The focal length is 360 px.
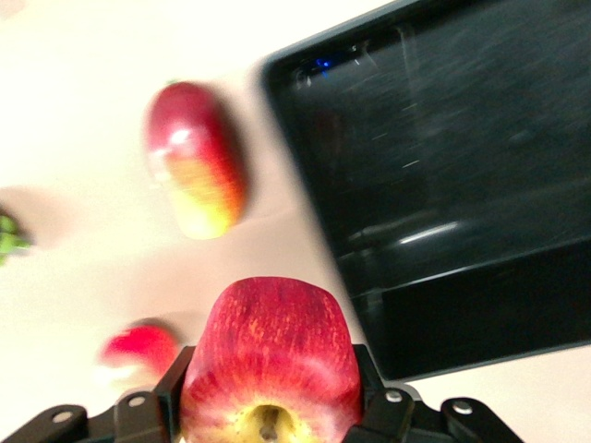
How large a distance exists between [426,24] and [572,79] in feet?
0.38

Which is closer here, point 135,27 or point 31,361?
point 135,27

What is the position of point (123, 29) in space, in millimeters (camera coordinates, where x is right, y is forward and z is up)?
(-129, 261, 144)

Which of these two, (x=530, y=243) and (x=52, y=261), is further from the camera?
(x=52, y=261)

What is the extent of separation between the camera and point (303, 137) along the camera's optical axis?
286 millimetres

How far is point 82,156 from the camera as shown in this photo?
30.9cm

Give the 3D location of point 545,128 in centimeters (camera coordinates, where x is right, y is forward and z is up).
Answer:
(18.9, 27.1, 7.4)

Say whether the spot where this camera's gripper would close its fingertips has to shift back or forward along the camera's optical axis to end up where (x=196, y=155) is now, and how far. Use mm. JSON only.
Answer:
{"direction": "forward", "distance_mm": 84}

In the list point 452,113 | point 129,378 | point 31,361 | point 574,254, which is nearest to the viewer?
point 452,113

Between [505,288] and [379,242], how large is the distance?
11.1cm

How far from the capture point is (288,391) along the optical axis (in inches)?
4.58

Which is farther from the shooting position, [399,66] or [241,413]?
[399,66]

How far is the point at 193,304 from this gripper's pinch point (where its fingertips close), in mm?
235

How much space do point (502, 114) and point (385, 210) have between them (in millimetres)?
115

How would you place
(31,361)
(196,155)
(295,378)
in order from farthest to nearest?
(31,361) → (196,155) → (295,378)

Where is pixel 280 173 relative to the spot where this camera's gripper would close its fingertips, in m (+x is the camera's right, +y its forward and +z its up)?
(-0.005, 0.139, 0.106)

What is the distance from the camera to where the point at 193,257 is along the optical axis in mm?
349

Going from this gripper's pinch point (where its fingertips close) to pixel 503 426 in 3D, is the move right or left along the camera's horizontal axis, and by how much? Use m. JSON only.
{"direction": "right", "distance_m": 0.066}

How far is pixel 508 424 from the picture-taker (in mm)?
429

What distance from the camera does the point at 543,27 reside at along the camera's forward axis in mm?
242

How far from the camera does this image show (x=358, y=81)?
0.872 feet

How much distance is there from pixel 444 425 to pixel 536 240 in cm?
27.3

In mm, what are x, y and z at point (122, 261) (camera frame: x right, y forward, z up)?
(-177, 357, -36)

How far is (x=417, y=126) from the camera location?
277 millimetres

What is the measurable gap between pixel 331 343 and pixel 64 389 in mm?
484

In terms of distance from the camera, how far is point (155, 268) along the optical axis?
358 mm

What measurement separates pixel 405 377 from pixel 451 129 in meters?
0.19
